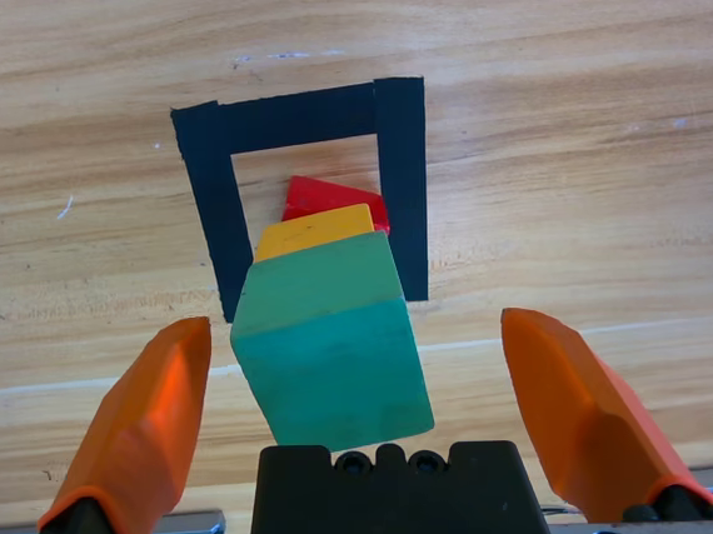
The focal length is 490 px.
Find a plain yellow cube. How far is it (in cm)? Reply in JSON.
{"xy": [332, 225], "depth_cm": 16.1}
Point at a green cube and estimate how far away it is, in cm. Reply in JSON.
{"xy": [323, 344], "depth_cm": 11.0}
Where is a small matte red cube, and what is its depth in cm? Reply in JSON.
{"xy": [309, 196], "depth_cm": 20.3}
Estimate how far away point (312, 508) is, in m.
0.07
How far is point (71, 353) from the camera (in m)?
0.26
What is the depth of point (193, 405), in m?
0.12
